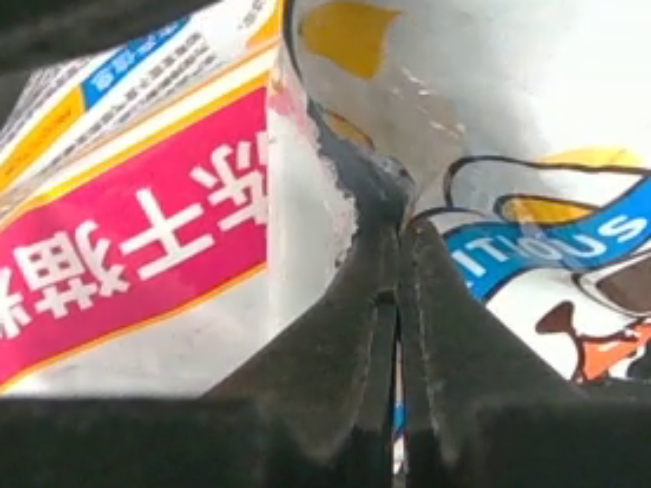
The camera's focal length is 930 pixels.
closer one? pixel (x=546, y=319) / pixel (x=17, y=472) Answer: That's pixel (x=17, y=472).
17 inches — is pixel (x=262, y=262) closer than that to the camera? Return a boolean. Answer: True
Does the gap between the lens and pixel (x=192, y=133) exceed 20 inches? Return a boolean. Answer: False
what's the real distance pixel (x=17, y=472) to pixel (x=574, y=229) Answer: That's roughly 4.7 inches.
Estimate the distance between the camera and pixel (x=574, y=229). Answer: The camera is 5.6 inches from pixel (x=574, y=229).
Tell me how far into the scene pixel (x=8, y=95) sits, measured from the camera. Answer: Pixel (x=8, y=95) sits about 16.6 inches away.
How far is pixel (x=522, y=147) away from pixel (x=8, y=95)? Answer: Straight line: 13.5 inches.
